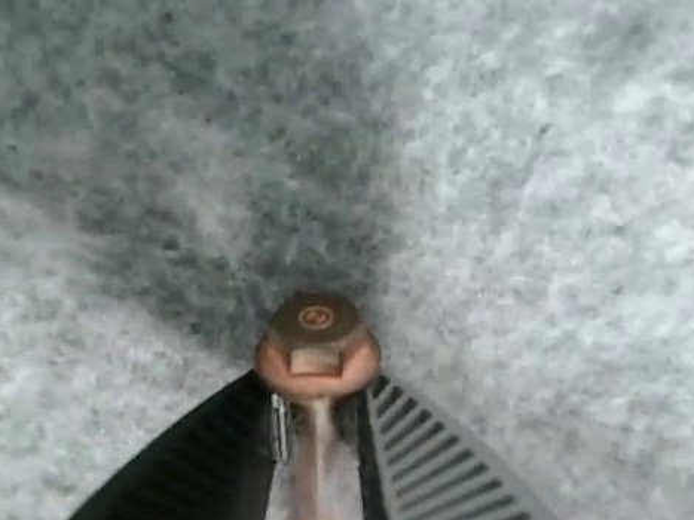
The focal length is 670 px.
Depth to the spot at pixel <320, 214>, please. Answer in millimetres. Tell me briefly.
Answer:
Somewhere near 109 mm.
Depth to the spot at pixel <185, 64>, please. Answer in millimetres. Tell me briefly.
Answer:
Somewhere near 98 mm.
Depth to the spot at pixel <642, 324>, please. Answer in millimetres. Tell me briefly.
Answer:
Somewhere near 117 mm.
